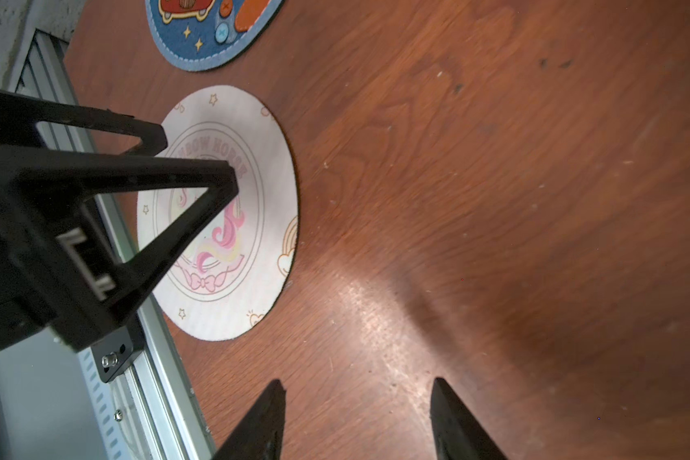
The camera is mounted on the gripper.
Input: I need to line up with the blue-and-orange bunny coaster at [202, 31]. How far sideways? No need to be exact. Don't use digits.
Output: left by eleven centimetres
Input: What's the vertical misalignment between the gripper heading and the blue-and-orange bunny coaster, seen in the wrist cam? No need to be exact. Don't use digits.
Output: up by thirteen centimetres
